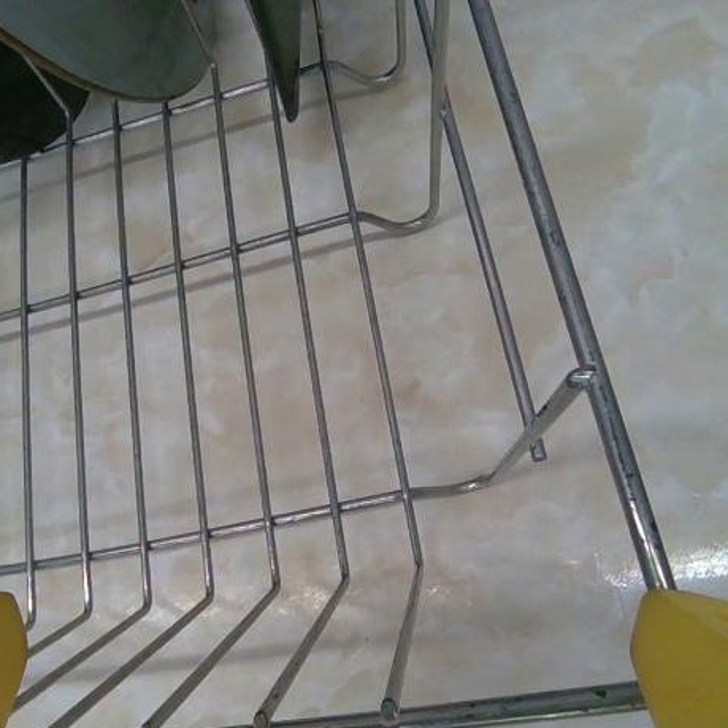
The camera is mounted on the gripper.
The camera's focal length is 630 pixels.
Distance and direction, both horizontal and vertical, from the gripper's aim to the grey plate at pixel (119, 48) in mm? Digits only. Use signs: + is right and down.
[-82, -87]
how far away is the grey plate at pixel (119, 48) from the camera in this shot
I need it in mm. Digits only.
246
